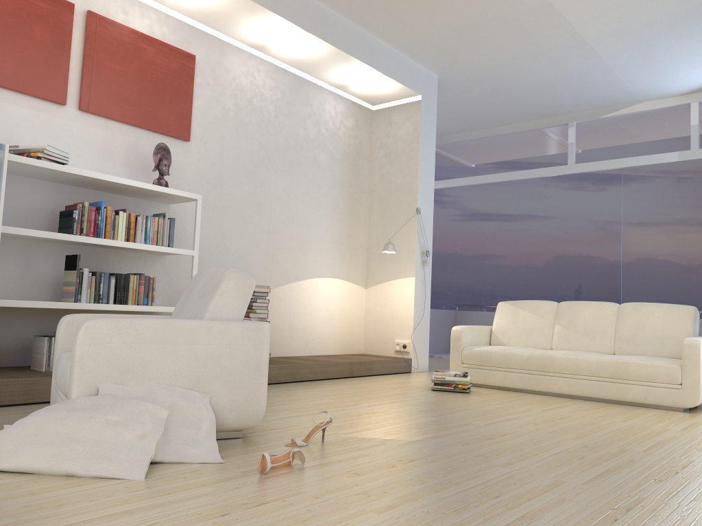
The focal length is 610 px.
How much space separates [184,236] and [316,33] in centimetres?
228

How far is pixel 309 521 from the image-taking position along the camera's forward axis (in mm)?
1860

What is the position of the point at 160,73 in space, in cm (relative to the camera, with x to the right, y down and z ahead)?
(-163, -162, 520)

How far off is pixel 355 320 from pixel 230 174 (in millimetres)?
2421

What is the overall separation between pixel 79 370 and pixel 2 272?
2.17 metres

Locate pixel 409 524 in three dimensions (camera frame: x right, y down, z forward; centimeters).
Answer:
(18, 81, 187)

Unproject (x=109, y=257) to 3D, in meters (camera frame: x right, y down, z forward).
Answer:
(-1.93, -0.04, 4.86)

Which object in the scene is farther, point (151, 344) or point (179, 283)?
point (179, 283)

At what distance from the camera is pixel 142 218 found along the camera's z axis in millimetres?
4661

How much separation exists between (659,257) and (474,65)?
3408mm

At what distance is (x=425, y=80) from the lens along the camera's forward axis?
722 cm

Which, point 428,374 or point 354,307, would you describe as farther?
point 354,307

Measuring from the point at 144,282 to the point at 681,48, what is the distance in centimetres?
589

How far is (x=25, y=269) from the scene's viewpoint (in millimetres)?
4358

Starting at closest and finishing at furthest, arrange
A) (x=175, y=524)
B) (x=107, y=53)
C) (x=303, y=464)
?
(x=175, y=524), (x=303, y=464), (x=107, y=53)

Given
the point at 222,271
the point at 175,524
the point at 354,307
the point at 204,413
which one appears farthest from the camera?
the point at 354,307

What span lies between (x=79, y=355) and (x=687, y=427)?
368cm

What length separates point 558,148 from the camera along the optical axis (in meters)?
9.99

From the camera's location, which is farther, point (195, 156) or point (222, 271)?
point (195, 156)

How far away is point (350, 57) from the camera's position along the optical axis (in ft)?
20.3

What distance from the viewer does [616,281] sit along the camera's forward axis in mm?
13389

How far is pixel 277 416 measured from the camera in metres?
3.67

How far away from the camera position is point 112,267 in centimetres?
487
